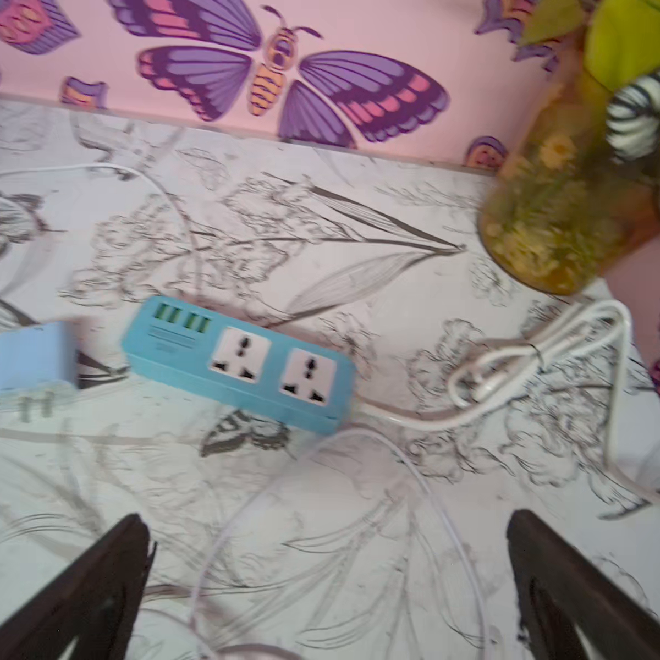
The along-axis distance from the fingertips to the power strip at (236, 366) works out to 0.153m.
The blue charger at (34, 369) appears at a camera distance of 0.236m.
Lining my fingers up with the blue charger at (34, 369) takes a sideways move of 0.188m left.
